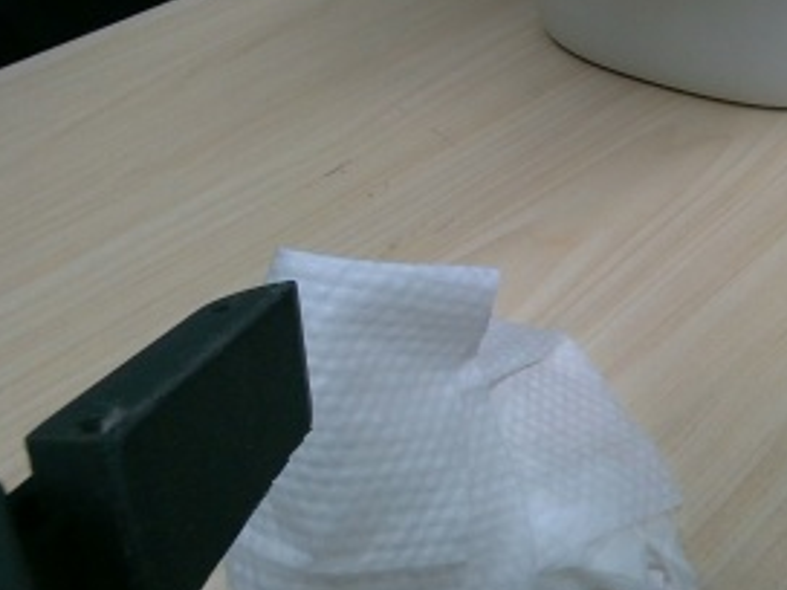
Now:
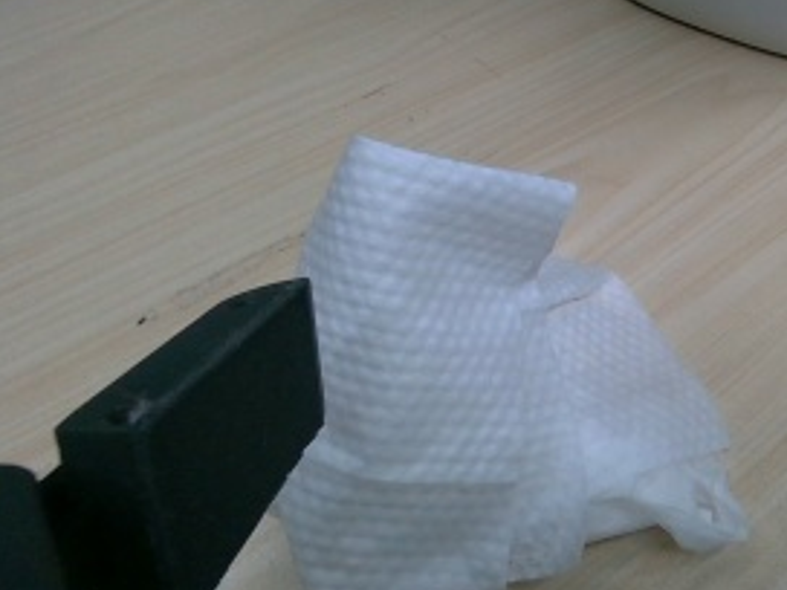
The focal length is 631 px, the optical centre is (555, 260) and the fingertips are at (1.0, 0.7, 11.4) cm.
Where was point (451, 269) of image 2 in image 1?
[384, 362]
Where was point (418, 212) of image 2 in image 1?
[344, 314]
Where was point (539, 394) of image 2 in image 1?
[486, 470]
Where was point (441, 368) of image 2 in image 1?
[381, 458]
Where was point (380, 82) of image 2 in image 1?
[341, 159]
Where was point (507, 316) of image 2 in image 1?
[447, 399]
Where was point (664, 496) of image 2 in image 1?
[613, 562]
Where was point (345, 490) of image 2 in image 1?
[296, 585]
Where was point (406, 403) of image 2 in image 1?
[349, 496]
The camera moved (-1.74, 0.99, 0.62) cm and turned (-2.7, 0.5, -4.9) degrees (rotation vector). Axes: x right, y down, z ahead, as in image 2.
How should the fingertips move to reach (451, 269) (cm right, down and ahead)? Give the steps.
Match in image 1: (384, 362)
Lens distortion: small
Without the rotation = (384, 362) rotated by (2.7, -0.5, 4.9) degrees = (372, 317)
Shift in x = 372 - 451 = -79 px
Pixels from centre = 372 - 555 = -183 px
Depth = (focal length * move right - pixels from centre * move ahead) / shift = (631 * (-1.74) - (-183) * 0.62) / (-79) = (-1097.94 - (-113.46)) / (-79) = -984.48 / (-79) = 12.5 cm
Right of the camera = (x - centre x) * depth / focal length = (451 - 555) * 12.5 / 631 = -2.1 cm
Down from the camera = (y - centre y) * depth / focal length = (269 - 260) * 12.5 / 631 = 0.2 cm
From the fingertips = (right, down, depth) - fingertips = (-2.1, 0.2, 12.5) - (1.0, 0.7, 11.4) = (-3.1, -0.5, 1.1) cm
Is that point where the fingertips would close? maybe
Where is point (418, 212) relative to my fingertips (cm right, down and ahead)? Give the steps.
Match in image 1: (344, 314)
Lens distortion: small
Without the rotation = (344, 314) rotated by (2.7, -0.5, 4.9) degrees = (336, 266)
Shift in x = 336 - 418 = -82 px
Pixels from centre = 336 - 555 = -219 px
Depth = (focal length * move right - pixels from centre * move ahead) / shift = (631 * (-1.74) - (-219) * 0.62) / (-82) = (-1097.94 - (-135.78)) / (-82) = -962.16 / (-82) = 11.7 cm
Right of the camera = (x - centre x) * depth / focal length = (418 - 555) * 11.7 / 631 = -2.5 cm
Down from the camera = (y - centre y) * depth / focal length = (212 - 260) * 11.7 / 631 = -0.9 cm
From the fingertips = (right, down, depth) - fingertips = (-2.5, -0.9, 11.7) - (1.0, 0.7, 11.4) = (-3.5, -1.6, 0.3) cm
Is that point where the fingertips would close? maybe
